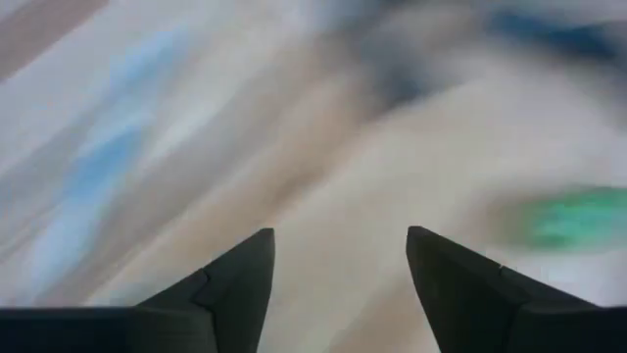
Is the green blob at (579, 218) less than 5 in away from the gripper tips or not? No
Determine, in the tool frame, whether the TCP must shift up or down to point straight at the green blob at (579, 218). Down
